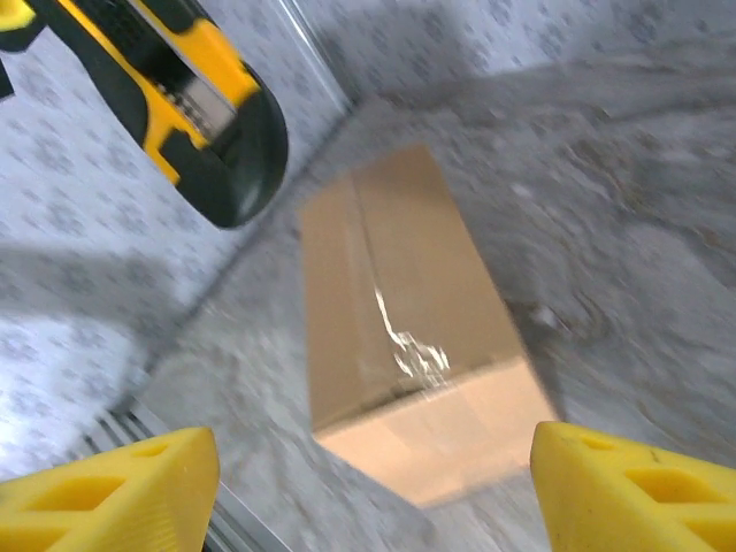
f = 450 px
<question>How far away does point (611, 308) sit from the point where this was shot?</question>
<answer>39.1 centimetres</answer>
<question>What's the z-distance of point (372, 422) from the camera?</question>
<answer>25.4 centimetres</answer>
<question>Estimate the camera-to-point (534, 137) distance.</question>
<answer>57.6 centimetres</answer>
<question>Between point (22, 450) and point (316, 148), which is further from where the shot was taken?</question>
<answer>point (316, 148)</answer>
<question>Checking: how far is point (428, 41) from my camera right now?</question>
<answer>73.7 centimetres</answer>
